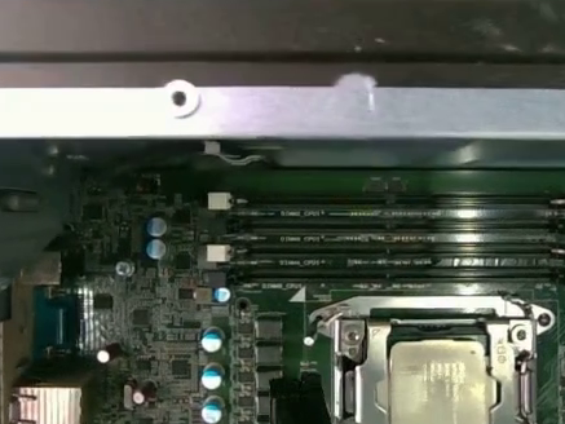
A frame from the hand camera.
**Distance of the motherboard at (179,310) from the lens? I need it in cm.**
21.4 centimeters

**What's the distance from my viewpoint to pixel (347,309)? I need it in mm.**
214 millimeters

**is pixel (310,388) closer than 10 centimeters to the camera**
No

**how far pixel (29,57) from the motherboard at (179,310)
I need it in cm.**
16.1 centimeters

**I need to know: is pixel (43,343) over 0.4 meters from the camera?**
No

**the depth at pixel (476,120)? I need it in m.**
0.067 meters

